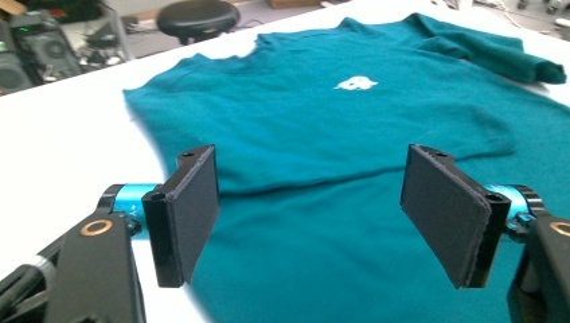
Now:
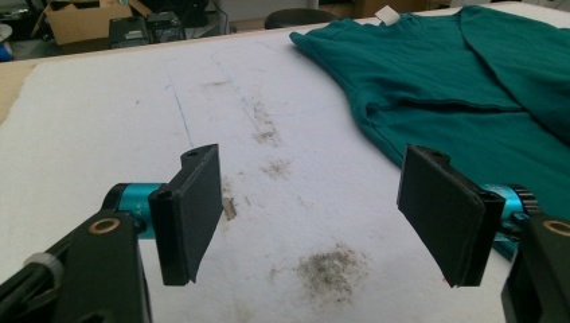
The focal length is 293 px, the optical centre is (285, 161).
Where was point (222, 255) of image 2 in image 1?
out of view
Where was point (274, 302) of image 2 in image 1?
out of view
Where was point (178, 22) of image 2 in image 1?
[55, 24]
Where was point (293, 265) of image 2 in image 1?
out of view
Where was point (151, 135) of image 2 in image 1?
out of view
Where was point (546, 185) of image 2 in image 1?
[352, 301]
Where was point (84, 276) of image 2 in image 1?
on the gripper
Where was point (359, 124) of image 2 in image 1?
hidden
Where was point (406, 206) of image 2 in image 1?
on the gripper
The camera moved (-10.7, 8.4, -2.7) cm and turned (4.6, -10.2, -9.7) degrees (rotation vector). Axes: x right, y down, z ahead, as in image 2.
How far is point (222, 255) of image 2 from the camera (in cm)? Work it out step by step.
Match in image 1: out of view, so can't triangulate
Estimated depth ≈ 14.0 cm
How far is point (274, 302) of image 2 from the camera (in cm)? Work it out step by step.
Match in image 1: out of view, so can't triangulate
Estimated depth ≈ 12.3 cm
